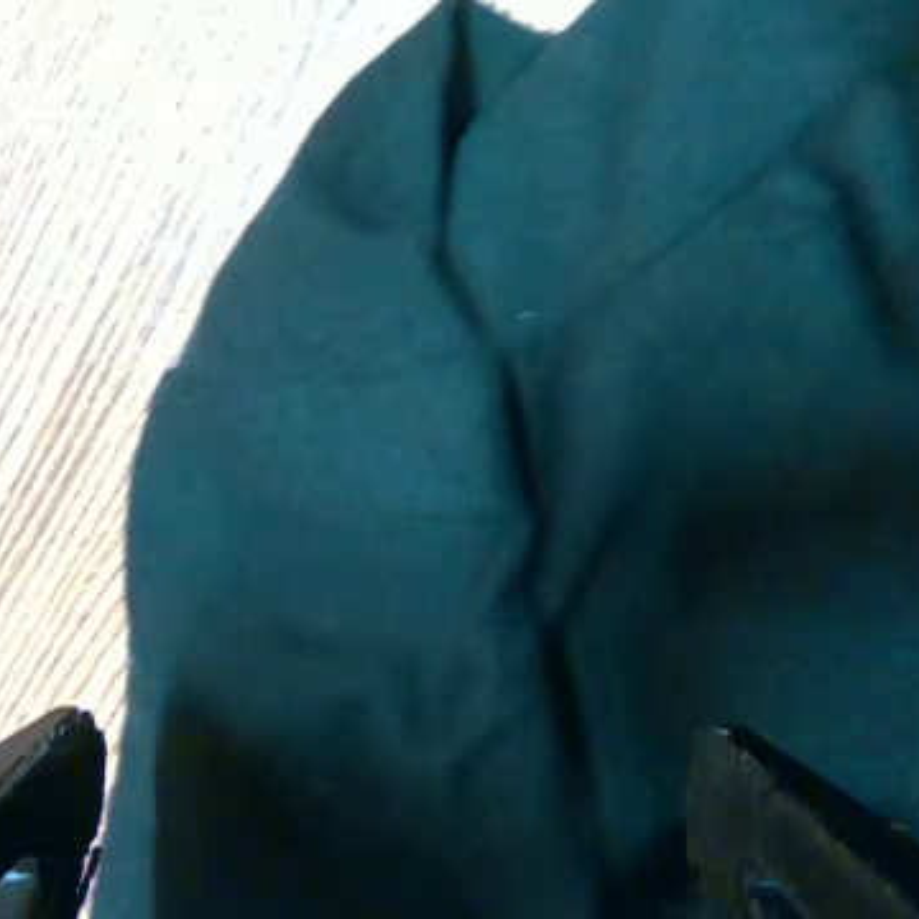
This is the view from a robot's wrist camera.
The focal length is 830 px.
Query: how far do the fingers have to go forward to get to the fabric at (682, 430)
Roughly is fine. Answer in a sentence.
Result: The fabric at (682, 430) lies ahead of the gripper tips, along the gripper axis, by 36mm.
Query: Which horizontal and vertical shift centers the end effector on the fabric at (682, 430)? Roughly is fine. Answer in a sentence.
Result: Aiming the tool tip at the fabric at (682, 430) without moving forward requires 40mm to the right and 25mm up.
